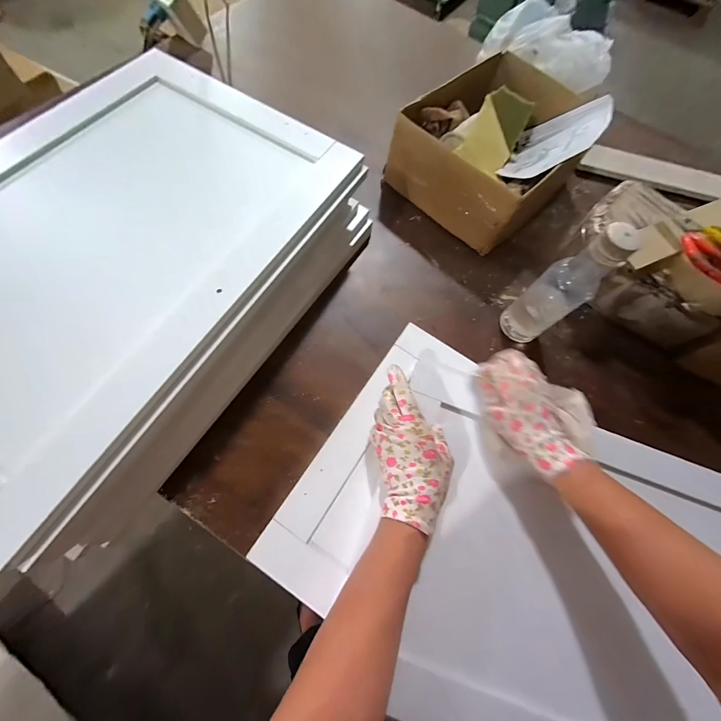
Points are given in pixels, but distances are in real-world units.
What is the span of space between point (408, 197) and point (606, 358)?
43.5 centimetres

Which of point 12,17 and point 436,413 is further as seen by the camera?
point 12,17

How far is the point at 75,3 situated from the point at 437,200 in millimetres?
2435

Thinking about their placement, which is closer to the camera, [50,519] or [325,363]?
[50,519]

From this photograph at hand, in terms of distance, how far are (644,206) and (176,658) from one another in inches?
62.51

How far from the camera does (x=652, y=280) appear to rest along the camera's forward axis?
0.478 m

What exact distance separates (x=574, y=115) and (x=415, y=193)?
1.076 feet

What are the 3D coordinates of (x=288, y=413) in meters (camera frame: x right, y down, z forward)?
(-0.100, 0.072, 0.449)

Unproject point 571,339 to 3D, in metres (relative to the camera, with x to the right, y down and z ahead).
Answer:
(0.349, -0.034, 0.540)

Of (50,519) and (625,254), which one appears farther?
(625,254)

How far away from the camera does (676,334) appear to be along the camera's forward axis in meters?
0.494

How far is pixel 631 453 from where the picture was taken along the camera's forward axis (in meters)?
0.434

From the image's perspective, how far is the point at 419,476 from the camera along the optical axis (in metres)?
0.338

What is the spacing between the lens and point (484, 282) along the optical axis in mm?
562

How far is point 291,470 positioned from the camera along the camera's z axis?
42.2cm

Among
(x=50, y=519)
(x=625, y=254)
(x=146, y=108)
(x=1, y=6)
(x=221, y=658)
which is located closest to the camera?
(x=50, y=519)

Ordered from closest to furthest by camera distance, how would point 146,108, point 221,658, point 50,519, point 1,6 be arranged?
point 50,519 → point 146,108 → point 221,658 → point 1,6

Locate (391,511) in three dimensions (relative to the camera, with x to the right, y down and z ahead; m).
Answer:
(0.032, 0.157, 0.339)

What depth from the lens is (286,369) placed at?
1.537 ft

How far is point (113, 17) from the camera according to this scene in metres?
1.704

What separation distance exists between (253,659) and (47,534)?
1123 mm

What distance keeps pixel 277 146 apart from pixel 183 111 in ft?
0.427

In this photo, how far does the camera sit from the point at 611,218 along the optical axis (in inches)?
20.25
